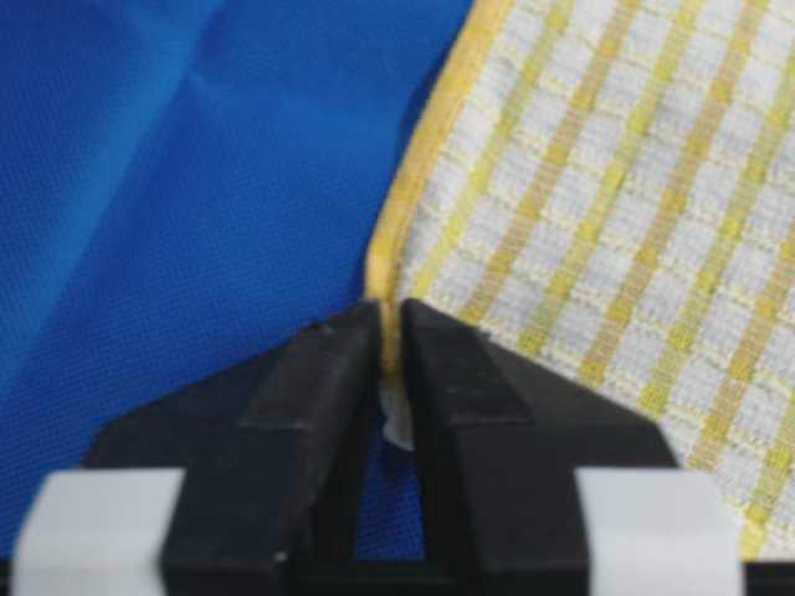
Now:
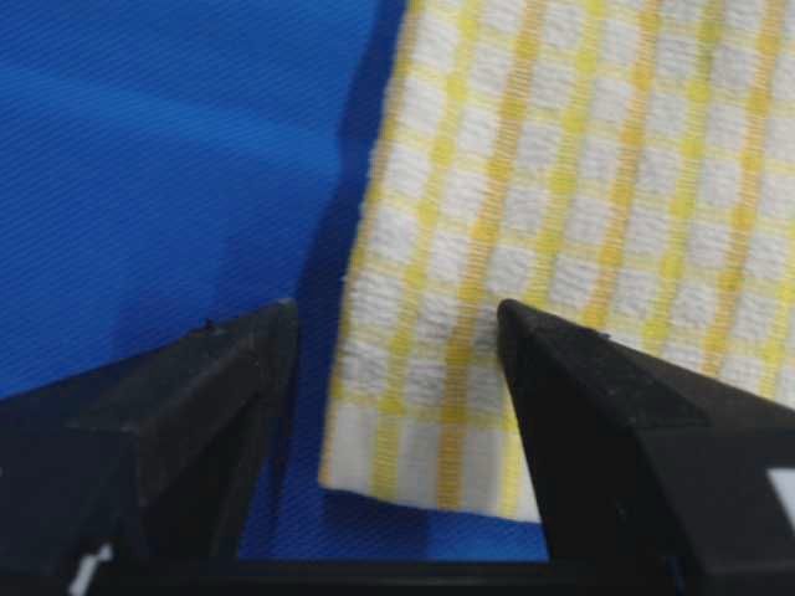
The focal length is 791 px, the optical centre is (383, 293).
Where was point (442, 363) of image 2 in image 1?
out of view
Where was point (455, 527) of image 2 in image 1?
out of view
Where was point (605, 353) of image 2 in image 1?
on the gripper
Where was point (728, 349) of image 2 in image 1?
out of view
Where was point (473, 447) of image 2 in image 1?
out of view
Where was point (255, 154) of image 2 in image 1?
out of view
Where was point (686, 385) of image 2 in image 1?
on the gripper
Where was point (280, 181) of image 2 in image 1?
out of view
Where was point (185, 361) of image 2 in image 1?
on the gripper
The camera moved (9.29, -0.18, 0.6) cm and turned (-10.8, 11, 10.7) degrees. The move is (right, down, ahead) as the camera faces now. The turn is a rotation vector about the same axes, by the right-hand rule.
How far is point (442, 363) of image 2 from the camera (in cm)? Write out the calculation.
Same point in image 1: out of view, so can't triangulate
Estimated depth: about 16.0 cm
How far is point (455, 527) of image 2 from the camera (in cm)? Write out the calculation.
Same point in image 1: out of view, so can't triangulate
Estimated depth: about 16.4 cm
